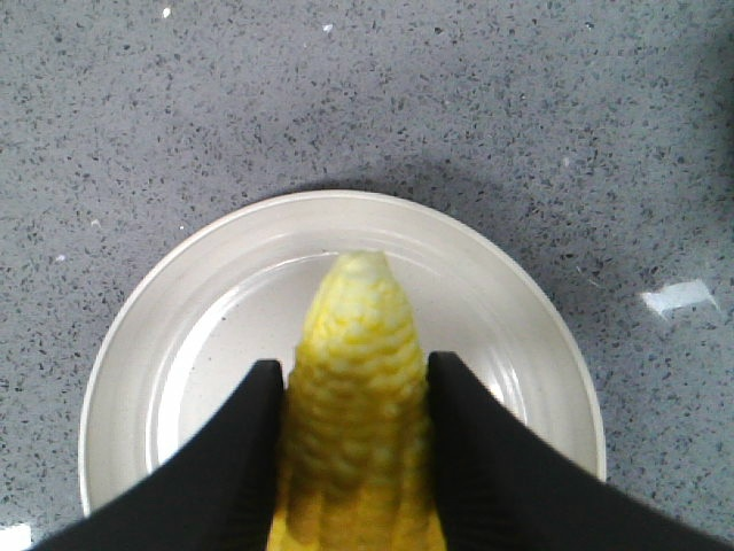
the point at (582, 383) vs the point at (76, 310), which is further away The point at (76, 310) is the farther one.
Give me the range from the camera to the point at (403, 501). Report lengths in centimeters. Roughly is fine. Looks like 10 cm.
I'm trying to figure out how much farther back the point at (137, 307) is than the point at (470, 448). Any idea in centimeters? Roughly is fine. 14 cm more distance.
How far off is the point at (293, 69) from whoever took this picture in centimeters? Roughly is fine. 26 cm.
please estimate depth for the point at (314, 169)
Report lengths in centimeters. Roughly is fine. Maybe 25 cm.
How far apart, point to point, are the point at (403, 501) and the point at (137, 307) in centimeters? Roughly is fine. roughly 16 cm
